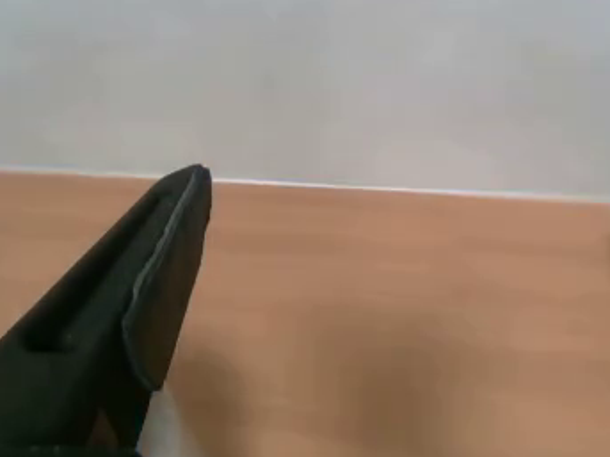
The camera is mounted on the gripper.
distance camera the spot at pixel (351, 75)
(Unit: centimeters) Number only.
71.7
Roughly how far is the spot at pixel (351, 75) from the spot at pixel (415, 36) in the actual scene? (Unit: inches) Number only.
3.8
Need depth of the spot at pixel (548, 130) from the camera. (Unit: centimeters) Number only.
69.5
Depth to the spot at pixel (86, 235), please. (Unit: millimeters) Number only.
827
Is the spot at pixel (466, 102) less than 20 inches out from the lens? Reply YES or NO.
NO
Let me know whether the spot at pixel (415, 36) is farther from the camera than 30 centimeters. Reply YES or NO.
YES
